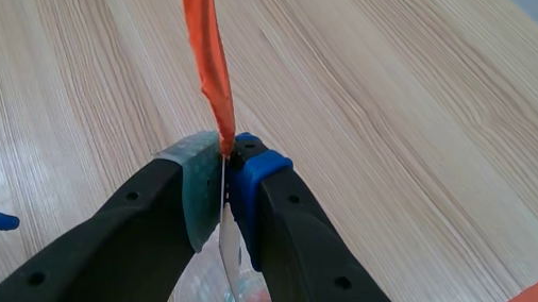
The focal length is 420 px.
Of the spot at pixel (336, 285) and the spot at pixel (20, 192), the spot at pixel (336, 285) is higher.
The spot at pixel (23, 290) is 31 cm above the table.
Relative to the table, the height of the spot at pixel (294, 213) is 29 cm.
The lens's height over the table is 37 cm.
